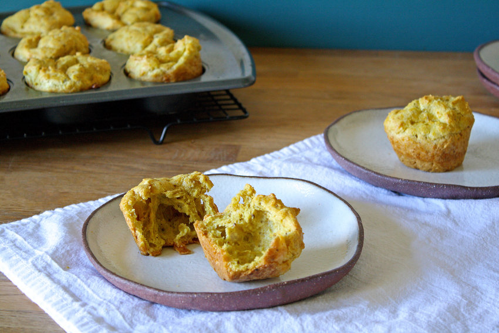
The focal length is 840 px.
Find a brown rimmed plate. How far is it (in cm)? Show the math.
Location: (195, 268)
Edge pixels: (96, 266), (361, 238)
Span in the image = √((361 − 96)² + (266 − 238)²) = 266 px
Actual span ≈ 17.7 cm
Depth = focal length × actual span / span in the image = 840 × 17.7 / 266 = 55.9 cm
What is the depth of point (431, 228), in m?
0.617
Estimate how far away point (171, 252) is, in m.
0.571
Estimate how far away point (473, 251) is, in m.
0.590
